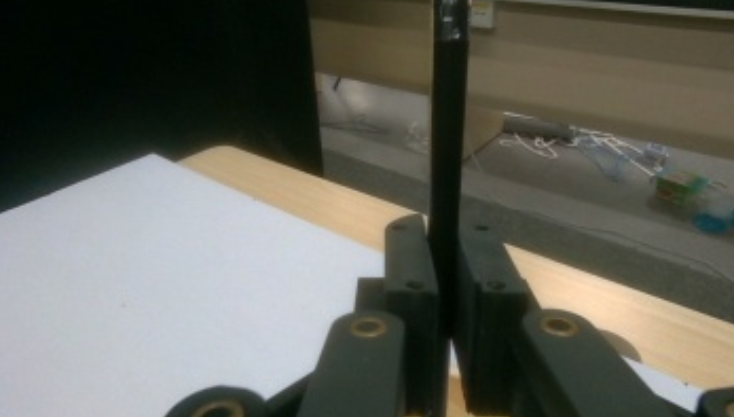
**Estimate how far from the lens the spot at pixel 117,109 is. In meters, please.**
1.03 meters.

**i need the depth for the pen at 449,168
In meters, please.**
0.09 meters.

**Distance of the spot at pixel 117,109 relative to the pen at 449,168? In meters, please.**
1.12 meters.

